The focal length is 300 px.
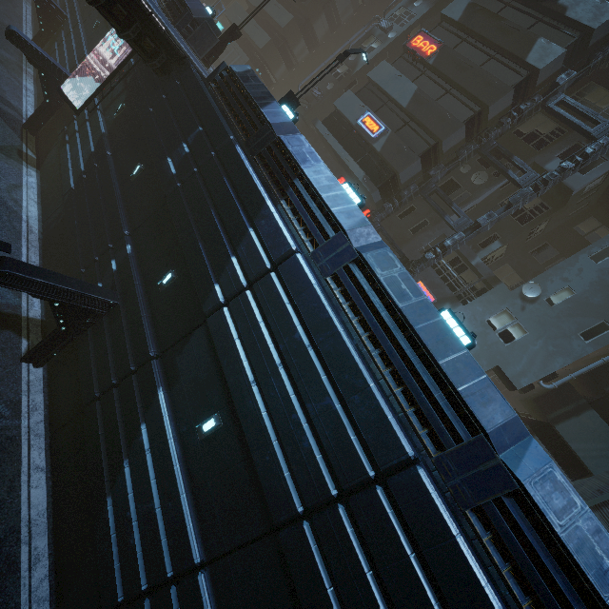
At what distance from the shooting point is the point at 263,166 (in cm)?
1101

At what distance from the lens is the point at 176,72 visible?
48.9 ft

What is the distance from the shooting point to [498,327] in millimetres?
17047

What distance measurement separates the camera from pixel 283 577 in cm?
676

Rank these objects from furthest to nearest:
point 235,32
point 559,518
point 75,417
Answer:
point 235,32 > point 75,417 > point 559,518

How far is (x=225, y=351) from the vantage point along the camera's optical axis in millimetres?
8883

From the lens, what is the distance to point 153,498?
8547 millimetres

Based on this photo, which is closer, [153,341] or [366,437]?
[366,437]

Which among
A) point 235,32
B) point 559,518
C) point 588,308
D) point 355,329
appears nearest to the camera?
point 559,518

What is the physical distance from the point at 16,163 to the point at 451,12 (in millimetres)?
29459

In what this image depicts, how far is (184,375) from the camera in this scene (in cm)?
958

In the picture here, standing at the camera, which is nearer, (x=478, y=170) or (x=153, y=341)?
(x=153, y=341)

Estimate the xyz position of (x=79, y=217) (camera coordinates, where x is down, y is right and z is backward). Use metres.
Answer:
(-4.27, -11.03, -14.93)

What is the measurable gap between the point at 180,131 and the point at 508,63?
19.6 meters

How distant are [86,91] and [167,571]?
25205 mm

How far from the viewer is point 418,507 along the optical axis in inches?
231

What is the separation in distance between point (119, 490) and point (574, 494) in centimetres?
1136

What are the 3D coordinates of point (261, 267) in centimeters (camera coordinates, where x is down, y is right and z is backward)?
(-110, -130, -916)

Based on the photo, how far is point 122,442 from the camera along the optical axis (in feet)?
31.8

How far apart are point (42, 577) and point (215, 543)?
6.55 meters

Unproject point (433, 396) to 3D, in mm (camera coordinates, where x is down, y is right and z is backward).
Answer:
(2061, 2895, -6836)

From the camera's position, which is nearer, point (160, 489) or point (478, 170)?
point (160, 489)

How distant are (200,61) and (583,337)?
87.2 feet
